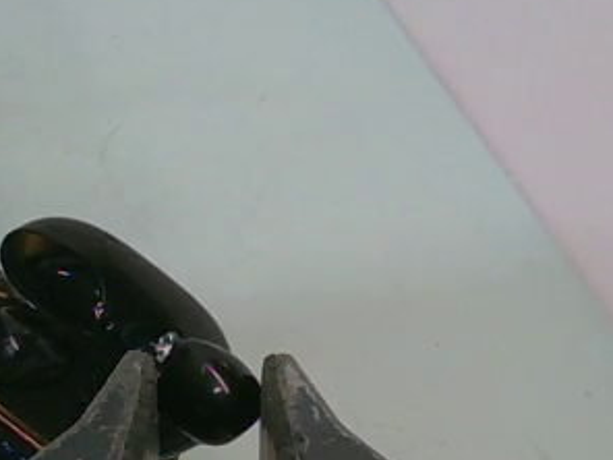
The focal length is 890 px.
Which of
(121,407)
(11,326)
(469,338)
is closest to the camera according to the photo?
(121,407)

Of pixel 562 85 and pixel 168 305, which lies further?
pixel 562 85

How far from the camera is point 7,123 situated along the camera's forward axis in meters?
0.534

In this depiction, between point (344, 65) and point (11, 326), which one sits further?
point (344, 65)

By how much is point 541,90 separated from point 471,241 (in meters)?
0.162

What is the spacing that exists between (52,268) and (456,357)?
487 millimetres

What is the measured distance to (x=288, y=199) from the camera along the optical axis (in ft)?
2.079

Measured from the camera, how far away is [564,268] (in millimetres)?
769

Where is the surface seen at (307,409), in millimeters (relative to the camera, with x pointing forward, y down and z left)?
(116, 23, 0)

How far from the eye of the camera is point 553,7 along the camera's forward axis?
77.6cm

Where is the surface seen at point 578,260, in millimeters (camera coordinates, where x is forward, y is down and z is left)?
(778, 26, -227)

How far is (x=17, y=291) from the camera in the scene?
0.172 metres

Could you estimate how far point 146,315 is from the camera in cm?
16.4

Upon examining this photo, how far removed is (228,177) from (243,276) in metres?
0.086

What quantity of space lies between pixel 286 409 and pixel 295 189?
532 mm

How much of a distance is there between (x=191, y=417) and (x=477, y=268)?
1.900 ft

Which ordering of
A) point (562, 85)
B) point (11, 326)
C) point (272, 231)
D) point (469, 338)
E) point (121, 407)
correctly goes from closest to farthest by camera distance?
point (121, 407) → point (11, 326) → point (272, 231) → point (469, 338) → point (562, 85)

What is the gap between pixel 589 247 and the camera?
771mm

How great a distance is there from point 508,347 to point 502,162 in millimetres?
219

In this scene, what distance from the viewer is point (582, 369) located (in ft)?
2.272

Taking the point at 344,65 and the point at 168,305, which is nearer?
the point at 168,305

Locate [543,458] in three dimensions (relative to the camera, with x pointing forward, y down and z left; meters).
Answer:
(0.606, 0.153, -0.156)

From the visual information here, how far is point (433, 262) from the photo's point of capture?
26.62 inches
